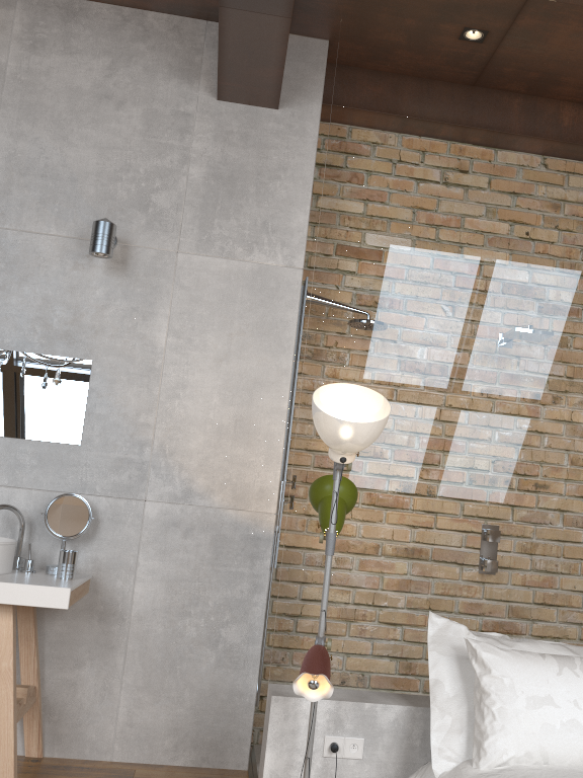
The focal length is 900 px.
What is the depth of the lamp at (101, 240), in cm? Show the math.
Opposite edges: (103, 218), (103, 258)
True size ≈ 17.3 cm
Size in pixels = 258 − 218 = 40 px
Distance = focal length × true size ÷ size in pixels = 900 × 17.3 ÷ 40 = 389.2 cm
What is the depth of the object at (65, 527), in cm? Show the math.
Opposite edges: (75, 493), (49, 573)
True size ≈ 35.6 cm
Size in pixels = √((75 − 49)² + (573 − 493)²) = 84 px
Distance = focal length × true size ÷ size in pixels = 900 × 35.6 ÷ 84 = 381.4 cm
